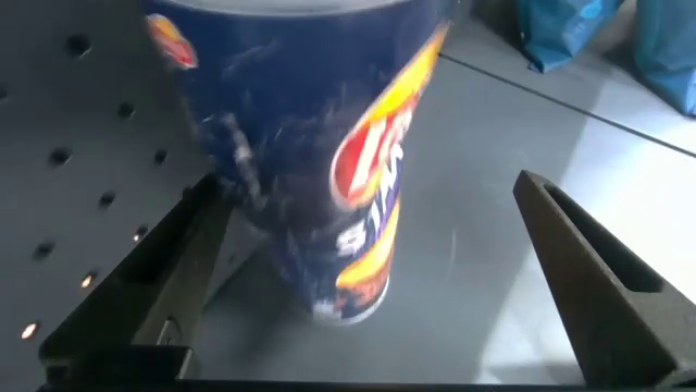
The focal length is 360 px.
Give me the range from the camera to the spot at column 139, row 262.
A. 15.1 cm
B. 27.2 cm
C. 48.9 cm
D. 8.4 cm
D
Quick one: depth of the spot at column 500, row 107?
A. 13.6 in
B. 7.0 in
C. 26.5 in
A
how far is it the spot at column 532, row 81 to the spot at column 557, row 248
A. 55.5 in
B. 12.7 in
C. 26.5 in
B
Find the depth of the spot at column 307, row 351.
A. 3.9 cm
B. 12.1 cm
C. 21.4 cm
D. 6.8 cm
C
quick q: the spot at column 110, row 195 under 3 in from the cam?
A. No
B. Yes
A
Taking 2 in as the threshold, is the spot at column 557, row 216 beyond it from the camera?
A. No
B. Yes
B
